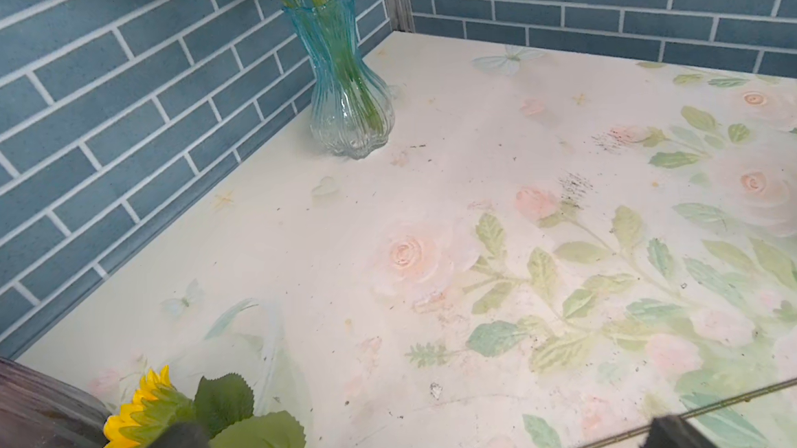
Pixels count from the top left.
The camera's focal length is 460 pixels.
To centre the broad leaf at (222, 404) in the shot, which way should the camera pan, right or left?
left

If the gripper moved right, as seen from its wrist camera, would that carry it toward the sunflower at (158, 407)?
no

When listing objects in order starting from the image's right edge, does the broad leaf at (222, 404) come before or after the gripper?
after

